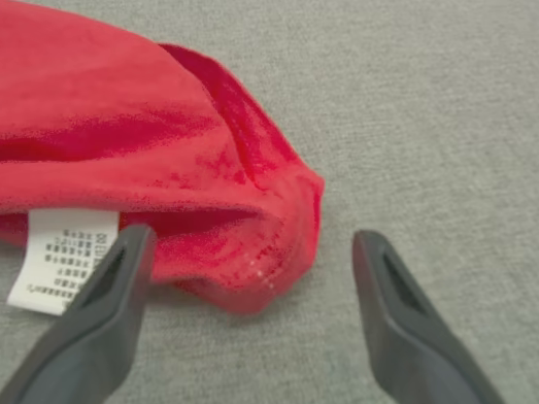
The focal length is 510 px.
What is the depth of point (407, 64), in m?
0.210
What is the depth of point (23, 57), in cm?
16.8
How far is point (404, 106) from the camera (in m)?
0.191
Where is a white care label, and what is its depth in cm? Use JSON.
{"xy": [60, 259], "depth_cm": 13.1}
